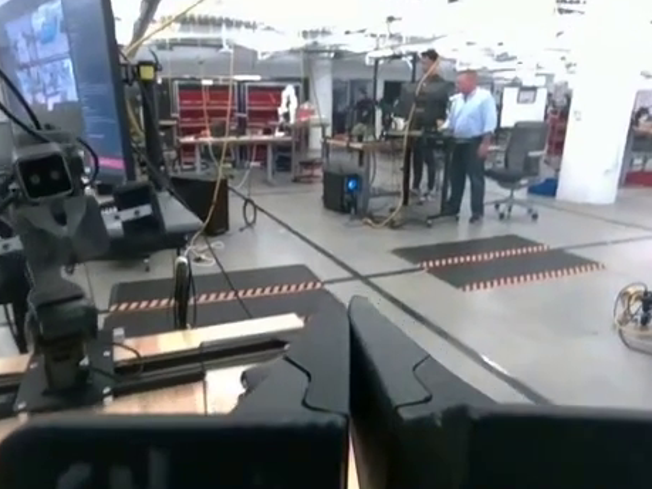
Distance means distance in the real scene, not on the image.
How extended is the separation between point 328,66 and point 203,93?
5.004 ft

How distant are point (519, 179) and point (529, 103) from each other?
4.454 feet

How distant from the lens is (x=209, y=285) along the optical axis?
3.08m

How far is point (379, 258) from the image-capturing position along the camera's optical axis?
11.634ft

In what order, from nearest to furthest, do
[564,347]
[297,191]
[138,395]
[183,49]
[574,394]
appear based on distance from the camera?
[138,395] < [574,394] < [564,347] < [183,49] < [297,191]

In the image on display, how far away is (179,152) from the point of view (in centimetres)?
467.2

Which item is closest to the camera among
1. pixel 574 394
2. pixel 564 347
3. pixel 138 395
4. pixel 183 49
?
pixel 138 395

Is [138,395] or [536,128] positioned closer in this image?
[138,395]

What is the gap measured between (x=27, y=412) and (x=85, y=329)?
0.15 metres

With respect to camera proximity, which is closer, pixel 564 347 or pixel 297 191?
pixel 564 347

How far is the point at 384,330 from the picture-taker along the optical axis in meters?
0.09

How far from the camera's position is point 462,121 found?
432.4 centimetres

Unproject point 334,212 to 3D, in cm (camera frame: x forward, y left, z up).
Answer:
(493.6, -8.1, 34.3)

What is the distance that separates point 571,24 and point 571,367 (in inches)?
175.57

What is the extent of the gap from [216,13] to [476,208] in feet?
11.31

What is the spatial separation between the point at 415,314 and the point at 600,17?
408.1cm

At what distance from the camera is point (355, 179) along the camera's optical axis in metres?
4.77

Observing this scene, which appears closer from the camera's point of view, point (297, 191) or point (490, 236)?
point (490, 236)

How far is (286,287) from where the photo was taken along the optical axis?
303.7 centimetres

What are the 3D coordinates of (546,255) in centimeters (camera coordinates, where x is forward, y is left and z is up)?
(371.5, -172.0, -8.3)

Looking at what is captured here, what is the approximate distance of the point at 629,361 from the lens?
2272 mm

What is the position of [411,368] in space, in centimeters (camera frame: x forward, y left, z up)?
(7.1, -1.3, -1.9)

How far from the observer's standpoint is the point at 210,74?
200.42 inches
